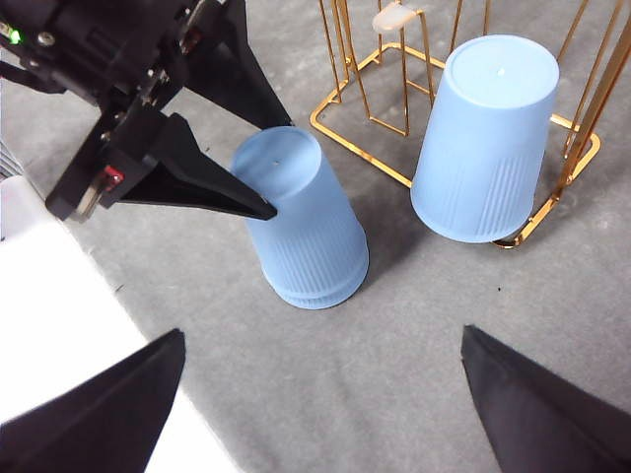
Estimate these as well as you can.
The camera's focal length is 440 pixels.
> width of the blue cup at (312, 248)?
about 0.067 m
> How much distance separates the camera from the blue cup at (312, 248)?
about 0.278 m
